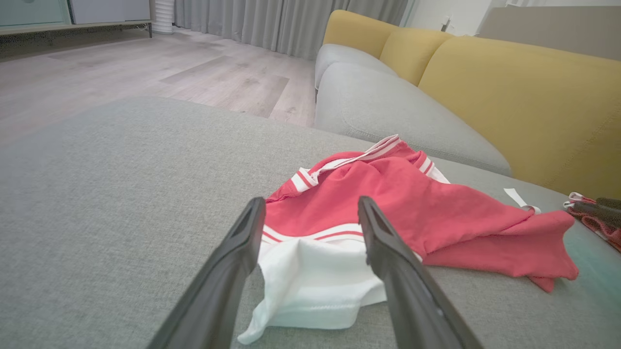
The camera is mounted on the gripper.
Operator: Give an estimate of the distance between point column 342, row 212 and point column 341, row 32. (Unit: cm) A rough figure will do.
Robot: 280
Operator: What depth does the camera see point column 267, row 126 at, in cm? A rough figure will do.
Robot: 40
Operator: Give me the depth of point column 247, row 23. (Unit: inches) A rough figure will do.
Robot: 125
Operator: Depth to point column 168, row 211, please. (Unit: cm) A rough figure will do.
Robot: 21
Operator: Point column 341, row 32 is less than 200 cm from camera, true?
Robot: No.
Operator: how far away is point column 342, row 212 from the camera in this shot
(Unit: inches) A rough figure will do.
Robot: 9
